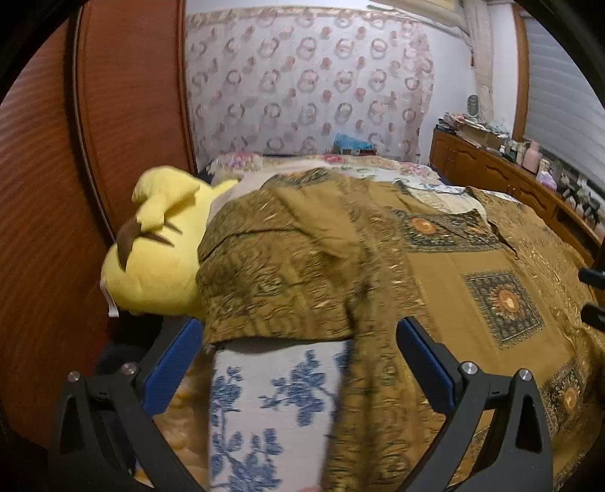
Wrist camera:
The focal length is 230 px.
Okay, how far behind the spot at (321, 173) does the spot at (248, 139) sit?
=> ~160.7cm
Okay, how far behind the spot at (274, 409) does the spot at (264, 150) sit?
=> ~185.3cm
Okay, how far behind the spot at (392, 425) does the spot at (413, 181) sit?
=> ~104.9cm
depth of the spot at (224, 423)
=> ~10.4cm
